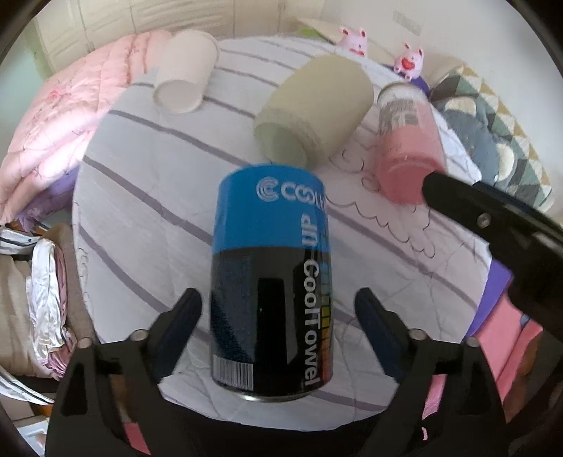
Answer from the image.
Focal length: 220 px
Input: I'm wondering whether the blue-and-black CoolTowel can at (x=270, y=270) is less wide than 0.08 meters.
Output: Yes
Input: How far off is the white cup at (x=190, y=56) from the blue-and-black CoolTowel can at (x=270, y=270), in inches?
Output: About 8.8 inches
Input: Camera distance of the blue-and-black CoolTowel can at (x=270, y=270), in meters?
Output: About 0.088 meters
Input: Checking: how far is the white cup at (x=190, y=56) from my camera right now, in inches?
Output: About 6.1 inches
